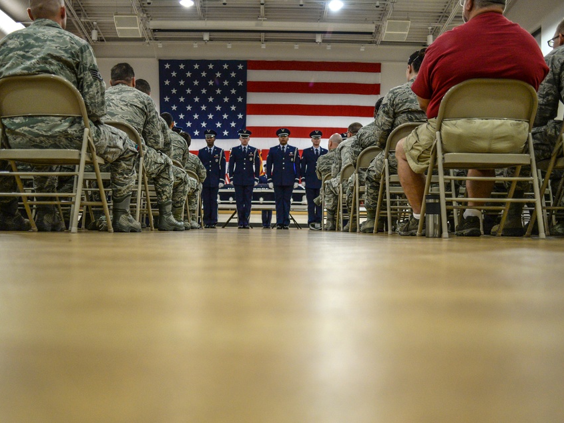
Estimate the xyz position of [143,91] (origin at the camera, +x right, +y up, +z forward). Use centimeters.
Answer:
(-103, 89, 370)

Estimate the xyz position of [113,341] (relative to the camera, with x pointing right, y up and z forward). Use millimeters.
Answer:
(-72, -55, 211)

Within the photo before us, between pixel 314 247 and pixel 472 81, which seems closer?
pixel 314 247

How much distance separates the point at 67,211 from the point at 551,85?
9.33 feet

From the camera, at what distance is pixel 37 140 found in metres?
2.00

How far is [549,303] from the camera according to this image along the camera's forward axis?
34 cm

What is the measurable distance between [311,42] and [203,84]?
251cm

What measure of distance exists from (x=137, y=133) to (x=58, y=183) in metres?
0.58

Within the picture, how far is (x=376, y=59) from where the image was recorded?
11.1 meters

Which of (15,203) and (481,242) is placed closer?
(481,242)

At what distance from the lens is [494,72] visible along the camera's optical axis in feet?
6.28

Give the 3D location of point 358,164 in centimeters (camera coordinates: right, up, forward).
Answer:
(55, 34, 360)

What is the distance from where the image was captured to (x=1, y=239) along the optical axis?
1209 millimetres

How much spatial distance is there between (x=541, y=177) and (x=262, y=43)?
8.84 m

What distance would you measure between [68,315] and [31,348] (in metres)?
0.07

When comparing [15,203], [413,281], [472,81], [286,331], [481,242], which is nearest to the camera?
[286,331]

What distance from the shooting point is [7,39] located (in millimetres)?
2013

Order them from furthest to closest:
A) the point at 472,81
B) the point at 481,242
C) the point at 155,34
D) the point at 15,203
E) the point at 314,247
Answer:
the point at 155,34, the point at 15,203, the point at 472,81, the point at 481,242, the point at 314,247

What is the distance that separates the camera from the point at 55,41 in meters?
2.00

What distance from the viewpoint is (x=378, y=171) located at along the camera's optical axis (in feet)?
9.73

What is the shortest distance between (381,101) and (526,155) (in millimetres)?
1275

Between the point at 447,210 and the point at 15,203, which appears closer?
the point at 15,203

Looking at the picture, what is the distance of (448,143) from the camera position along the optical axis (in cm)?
196
